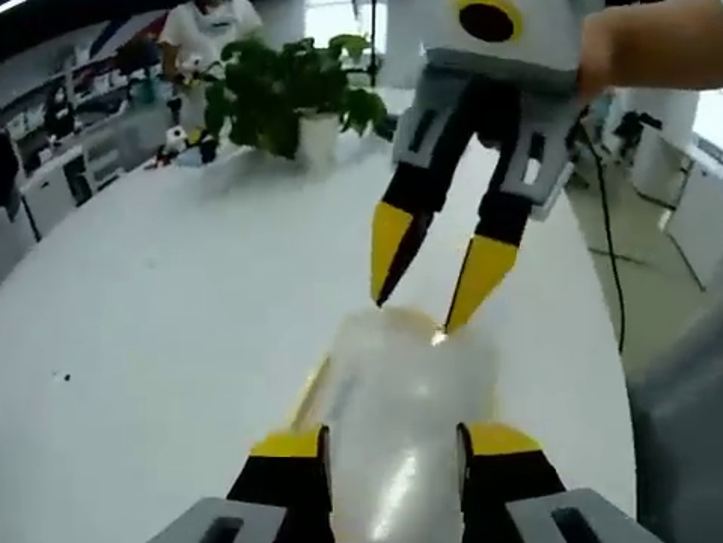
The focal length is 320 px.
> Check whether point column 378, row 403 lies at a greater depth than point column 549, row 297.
No.
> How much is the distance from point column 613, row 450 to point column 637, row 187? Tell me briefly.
It's about 150.2 inches.
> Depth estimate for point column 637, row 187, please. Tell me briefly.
That's 97.6 inches.
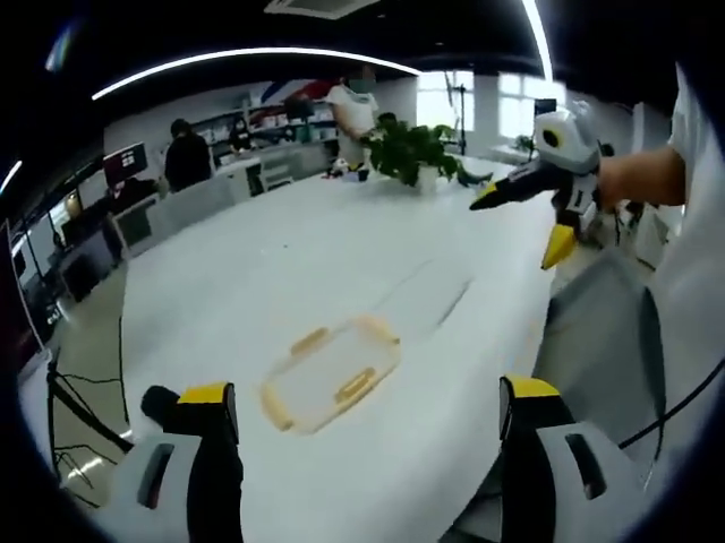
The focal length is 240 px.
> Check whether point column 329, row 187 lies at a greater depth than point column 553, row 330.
Yes.
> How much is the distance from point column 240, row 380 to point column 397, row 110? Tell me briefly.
It's about 254.5 inches.
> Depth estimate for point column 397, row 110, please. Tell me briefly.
That's 199.4 inches.
